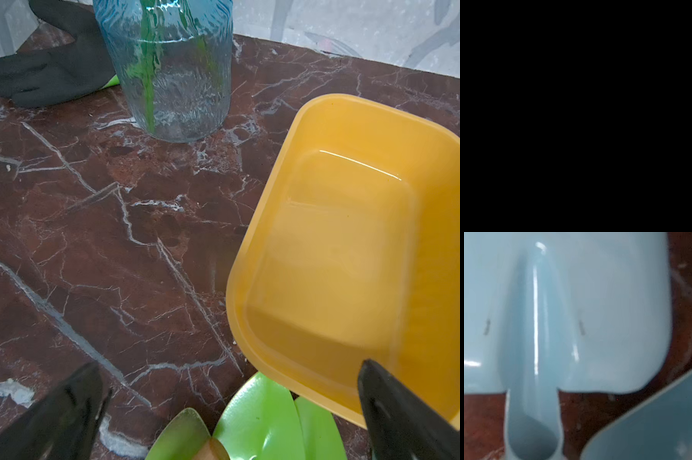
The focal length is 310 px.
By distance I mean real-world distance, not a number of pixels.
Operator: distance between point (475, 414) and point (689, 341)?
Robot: About 74 mm
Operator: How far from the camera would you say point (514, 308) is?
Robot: About 67 mm
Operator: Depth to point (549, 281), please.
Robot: About 67 mm
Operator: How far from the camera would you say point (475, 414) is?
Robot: About 100 mm
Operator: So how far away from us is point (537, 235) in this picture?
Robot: About 66 mm
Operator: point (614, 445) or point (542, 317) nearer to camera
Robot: Point (542, 317)
